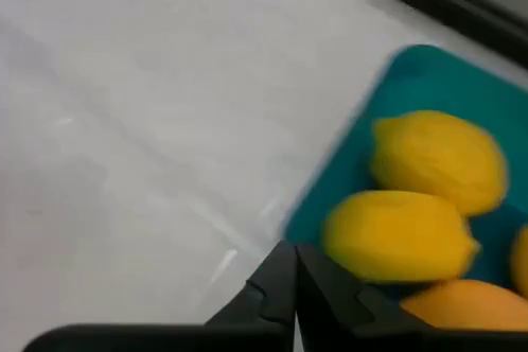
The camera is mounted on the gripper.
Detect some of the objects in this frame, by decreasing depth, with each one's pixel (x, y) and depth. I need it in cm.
- yellow lemon: [453, 158]; 15.2 cm
- yellow lemon: [374, 235]; 14.2 cm

